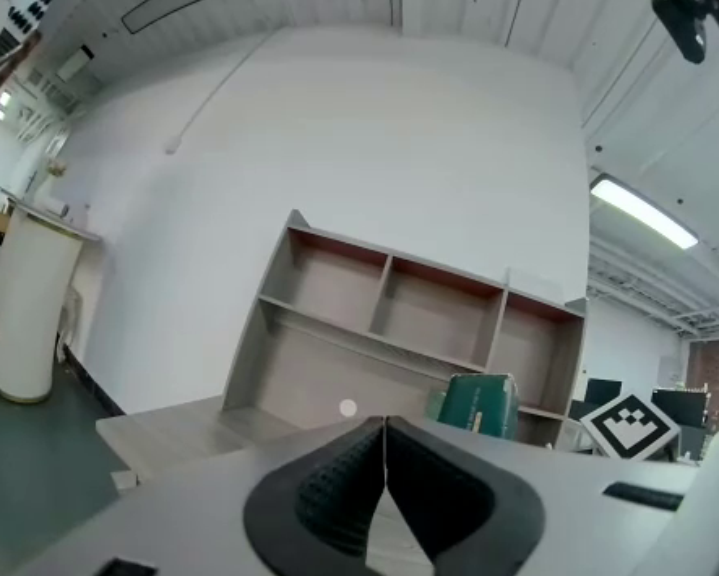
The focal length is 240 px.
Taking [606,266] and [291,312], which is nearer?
[291,312]

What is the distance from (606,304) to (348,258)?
458.4cm

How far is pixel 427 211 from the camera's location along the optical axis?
2.573ft

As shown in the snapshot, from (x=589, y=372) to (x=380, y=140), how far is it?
169.39 inches

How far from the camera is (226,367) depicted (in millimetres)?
760

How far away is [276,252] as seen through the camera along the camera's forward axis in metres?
0.671

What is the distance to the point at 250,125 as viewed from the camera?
1.020 metres

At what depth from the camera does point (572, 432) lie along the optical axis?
2.382m

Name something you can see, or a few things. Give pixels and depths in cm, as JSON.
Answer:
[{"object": "green tissue pack", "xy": [479, 403], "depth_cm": 25.6}]

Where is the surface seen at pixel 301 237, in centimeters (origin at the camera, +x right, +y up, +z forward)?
(-17.8, 15.3, 73.7)

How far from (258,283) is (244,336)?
23.6 centimetres

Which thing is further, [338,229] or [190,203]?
[190,203]

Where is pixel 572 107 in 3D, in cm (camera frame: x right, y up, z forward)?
(105.6, 95.9, 83.4)

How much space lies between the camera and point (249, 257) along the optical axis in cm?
83.9

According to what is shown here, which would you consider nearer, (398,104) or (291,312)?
(291,312)

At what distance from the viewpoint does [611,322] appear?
2795mm

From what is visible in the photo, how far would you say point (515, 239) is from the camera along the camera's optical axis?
71.9cm

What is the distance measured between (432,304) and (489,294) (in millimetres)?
169
